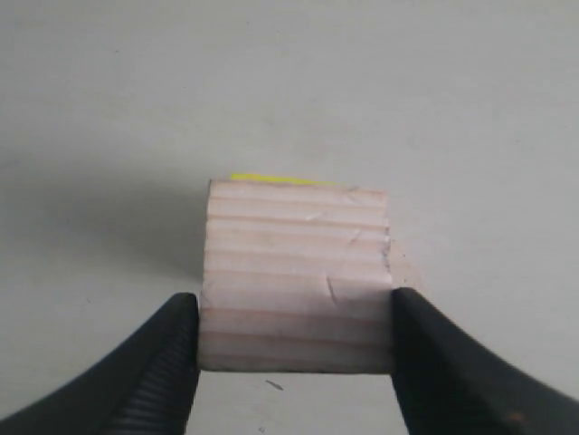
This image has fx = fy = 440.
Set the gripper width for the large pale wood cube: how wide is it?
46 millimeters
